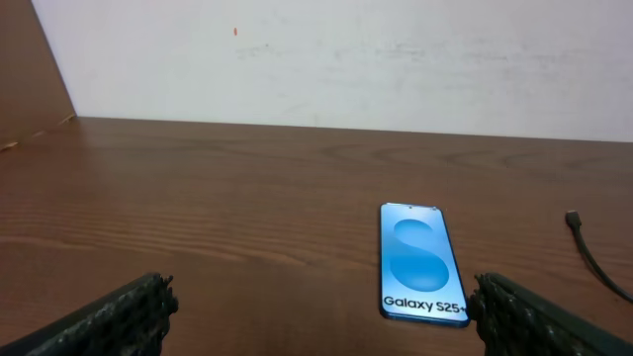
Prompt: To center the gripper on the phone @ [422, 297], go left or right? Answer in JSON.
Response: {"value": "right"}

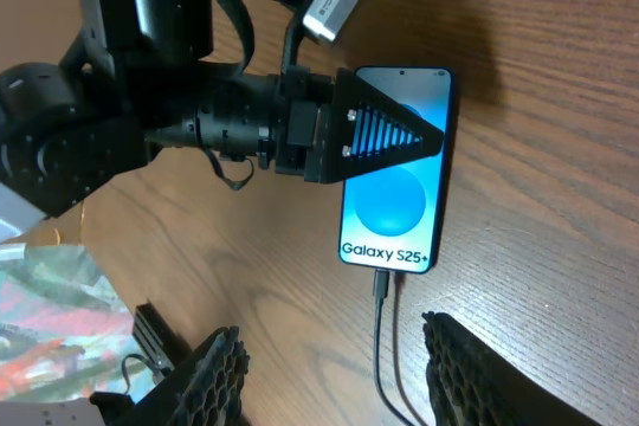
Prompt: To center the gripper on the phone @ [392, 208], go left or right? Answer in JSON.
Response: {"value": "right"}

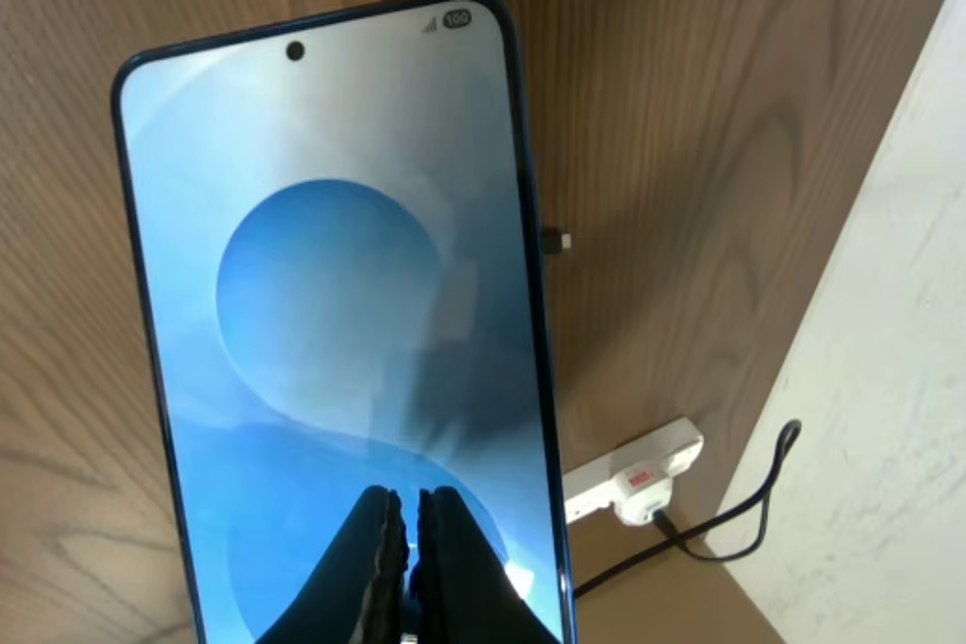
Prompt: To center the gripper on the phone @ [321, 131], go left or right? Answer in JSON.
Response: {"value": "left"}

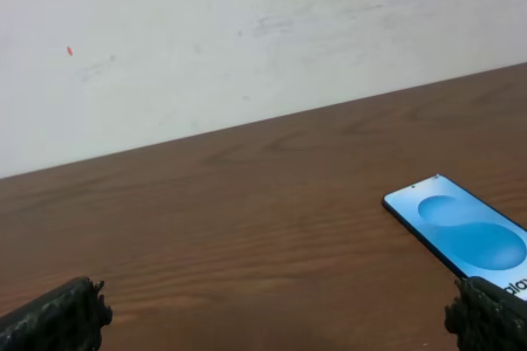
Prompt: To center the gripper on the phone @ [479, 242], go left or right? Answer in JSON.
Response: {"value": "right"}

